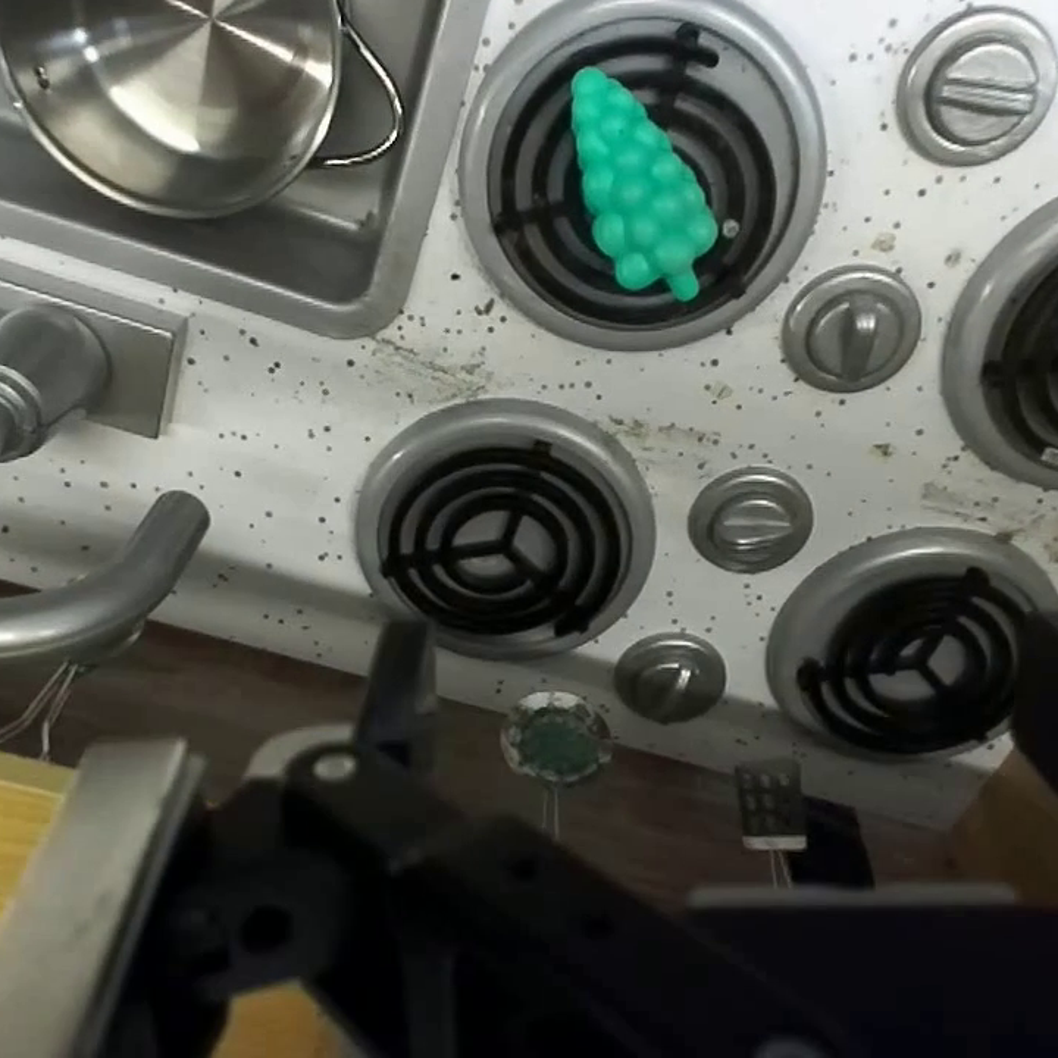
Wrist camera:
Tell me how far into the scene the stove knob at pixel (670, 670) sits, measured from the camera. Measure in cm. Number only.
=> 52.1
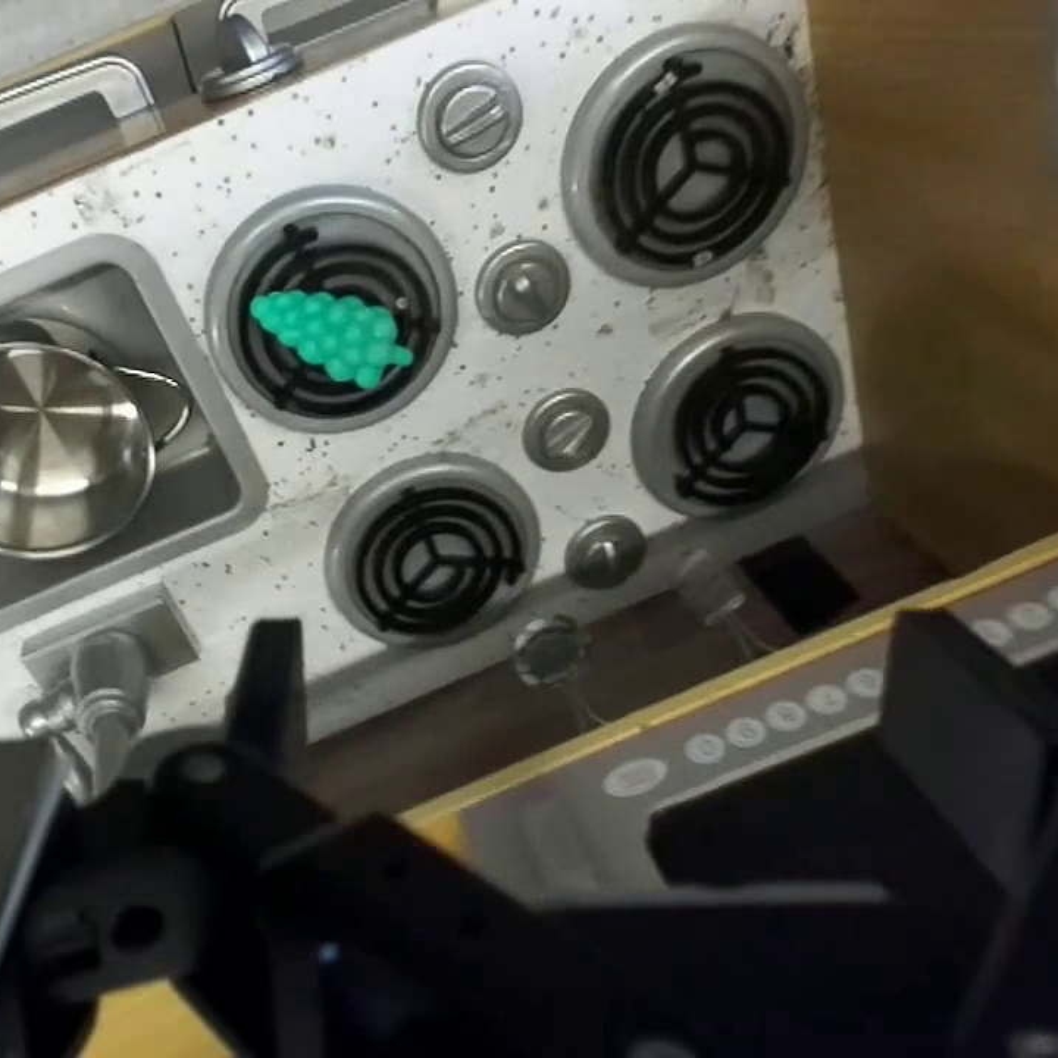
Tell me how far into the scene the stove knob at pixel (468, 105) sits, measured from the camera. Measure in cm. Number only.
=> 52.5
